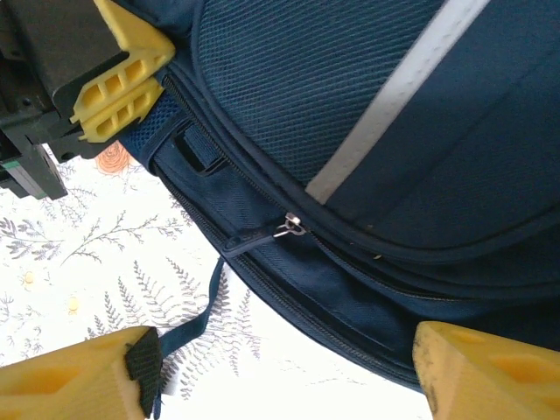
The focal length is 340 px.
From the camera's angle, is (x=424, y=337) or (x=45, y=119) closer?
(x=424, y=337)

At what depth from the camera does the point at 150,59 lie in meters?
0.16

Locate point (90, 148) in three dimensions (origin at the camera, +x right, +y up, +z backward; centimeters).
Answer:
(-9.9, 3.2, -17.4)

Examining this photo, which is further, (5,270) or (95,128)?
(5,270)

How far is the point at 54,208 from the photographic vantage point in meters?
0.29

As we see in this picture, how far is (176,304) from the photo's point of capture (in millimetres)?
241

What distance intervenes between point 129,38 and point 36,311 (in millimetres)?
260

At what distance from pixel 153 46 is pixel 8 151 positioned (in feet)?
0.25

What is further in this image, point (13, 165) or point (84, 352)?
point (13, 165)

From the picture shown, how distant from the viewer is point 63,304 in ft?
0.92

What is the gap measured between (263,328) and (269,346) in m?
0.01

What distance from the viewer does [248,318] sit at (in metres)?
0.22

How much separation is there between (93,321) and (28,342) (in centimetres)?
7.7

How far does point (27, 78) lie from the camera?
136 millimetres

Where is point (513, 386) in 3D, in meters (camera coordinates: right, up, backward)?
(0.041, -0.031, -0.060)

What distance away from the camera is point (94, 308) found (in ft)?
0.88

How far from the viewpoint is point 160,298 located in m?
0.25

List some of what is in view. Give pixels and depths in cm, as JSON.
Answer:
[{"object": "thin dark strap", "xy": [188, 332], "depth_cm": 23.1}]
